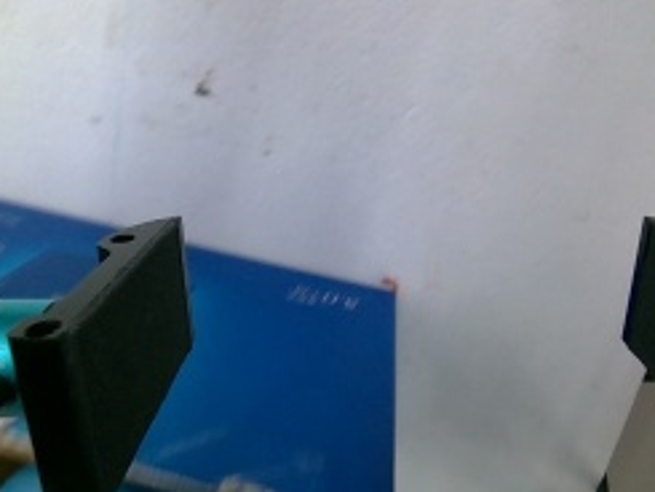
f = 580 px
Looking through the camera, the point at column 356, row 423 is about 18.9 centimetres away.
The additional distance from the camera to the point at column 632, row 471, beyond the point at column 260, row 86, is 8.5 centimetres.
Measured in 3D, the distance from the point at column 356, row 423 to the point at column 244, row 6 is 19.5 centimetres.
Seen from the camera, the point at column 247, row 49 lies at a depth of 27.8 centimetres.
The camera's distance to the point at column 343, row 124 comes out to 28.3 centimetres.
The z-distance from the camera to the point at column 244, row 6 is 27.2 centimetres.
